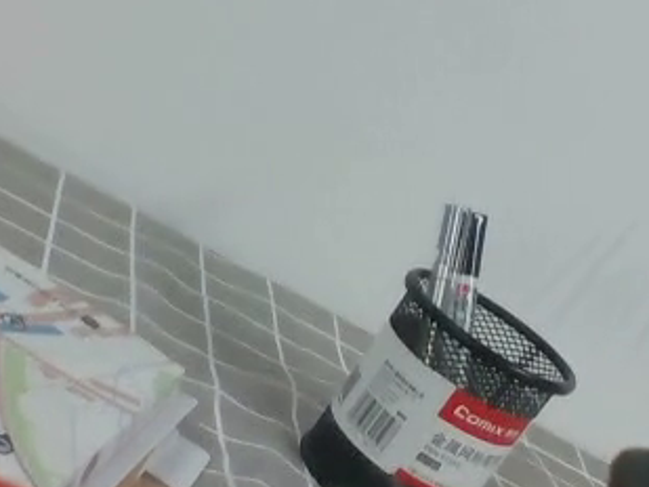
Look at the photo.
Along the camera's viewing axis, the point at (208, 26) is 29.4 inches out.
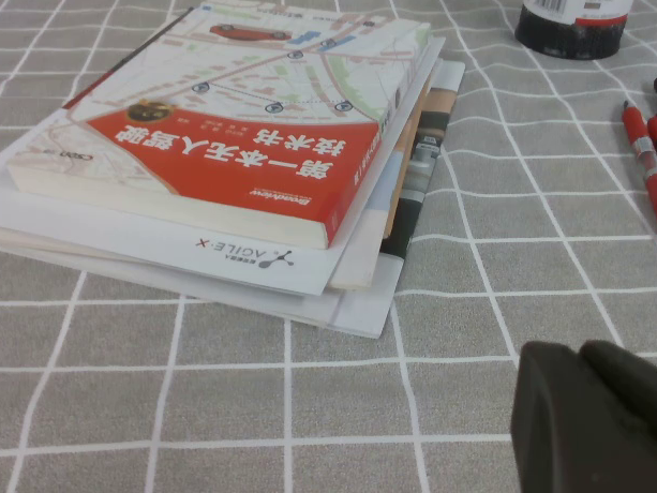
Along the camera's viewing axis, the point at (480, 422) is 10.0 inches out.
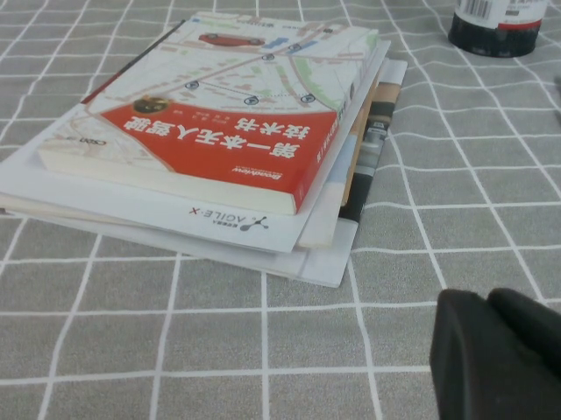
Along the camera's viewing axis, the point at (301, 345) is 10.2 inches out.
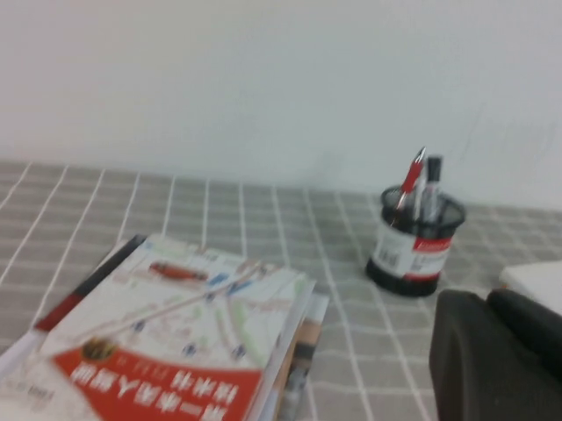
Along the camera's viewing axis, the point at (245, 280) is 20.7 inches out.
